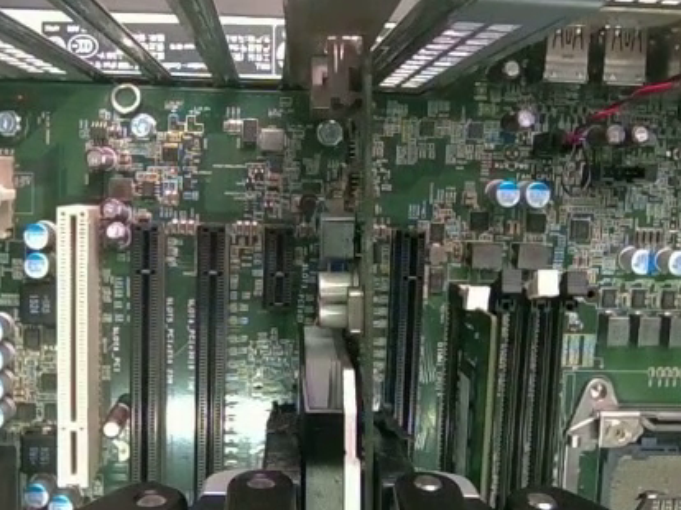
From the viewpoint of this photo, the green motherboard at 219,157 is 202 mm away.
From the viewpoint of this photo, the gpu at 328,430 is 132 mm away.
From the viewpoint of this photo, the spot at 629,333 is 222 mm away.
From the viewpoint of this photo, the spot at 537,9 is 101 mm away.
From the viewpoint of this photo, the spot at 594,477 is 226 mm away.
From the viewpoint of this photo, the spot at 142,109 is 198 mm away.
